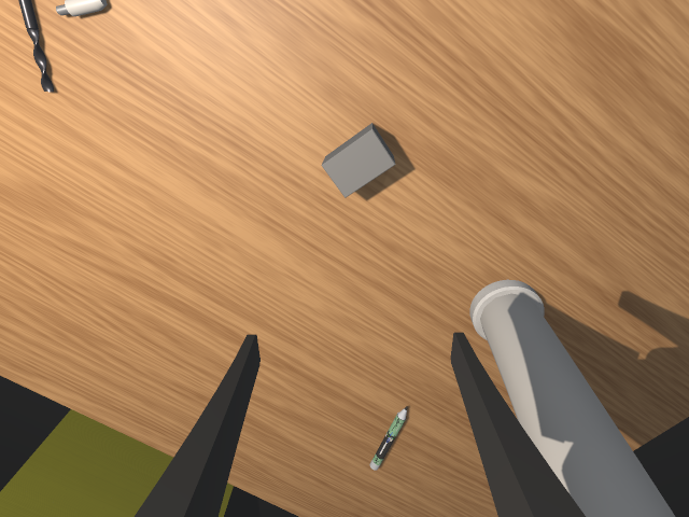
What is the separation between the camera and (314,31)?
1.322 feet

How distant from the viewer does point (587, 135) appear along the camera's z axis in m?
0.43

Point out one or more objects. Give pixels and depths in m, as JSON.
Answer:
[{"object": "plug", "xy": [81, 7], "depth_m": 0.392}, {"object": "marker", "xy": [389, 438], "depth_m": 0.635}, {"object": "block", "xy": [359, 161], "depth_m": 0.412}]

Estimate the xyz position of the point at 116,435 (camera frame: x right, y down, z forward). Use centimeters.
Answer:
(-84.7, 65.9, 148.8)

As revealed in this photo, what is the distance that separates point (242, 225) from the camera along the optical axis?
50.2 centimetres

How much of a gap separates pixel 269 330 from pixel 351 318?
0.12m

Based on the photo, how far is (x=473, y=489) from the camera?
2.298 ft

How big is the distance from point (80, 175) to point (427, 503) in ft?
2.49

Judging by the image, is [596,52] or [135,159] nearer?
[596,52]

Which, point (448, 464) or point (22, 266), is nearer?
point (22, 266)

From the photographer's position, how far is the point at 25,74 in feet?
1.43

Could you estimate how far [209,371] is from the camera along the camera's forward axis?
2.012 ft

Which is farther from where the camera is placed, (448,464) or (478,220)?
(448,464)

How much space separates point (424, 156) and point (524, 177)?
0.384 ft

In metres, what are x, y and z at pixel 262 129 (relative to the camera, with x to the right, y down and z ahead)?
(-0.092, -0.144, 0.449)

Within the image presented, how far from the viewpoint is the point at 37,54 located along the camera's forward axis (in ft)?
1.38

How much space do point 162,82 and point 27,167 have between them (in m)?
0.21

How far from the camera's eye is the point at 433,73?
414 mm
